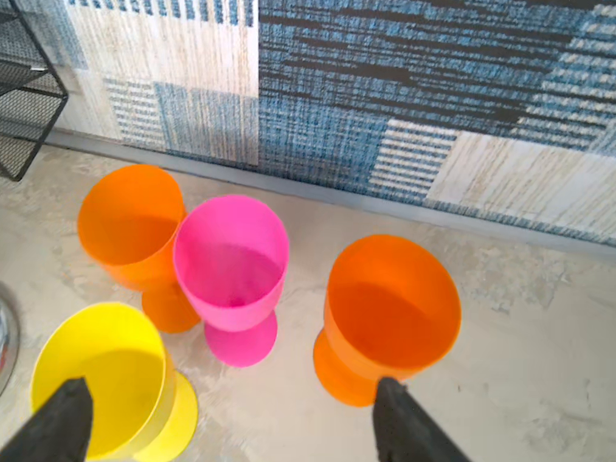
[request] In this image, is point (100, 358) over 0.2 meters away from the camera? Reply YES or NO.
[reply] YES.
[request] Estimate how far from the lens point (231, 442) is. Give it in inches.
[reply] 15.5 inches.
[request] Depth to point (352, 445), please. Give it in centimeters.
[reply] 40.7 centimeters.
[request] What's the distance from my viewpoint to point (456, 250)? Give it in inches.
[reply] 19.9 inches.
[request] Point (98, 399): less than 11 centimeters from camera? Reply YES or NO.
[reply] NO.
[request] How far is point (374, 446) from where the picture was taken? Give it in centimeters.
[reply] 40.9 centimeters.
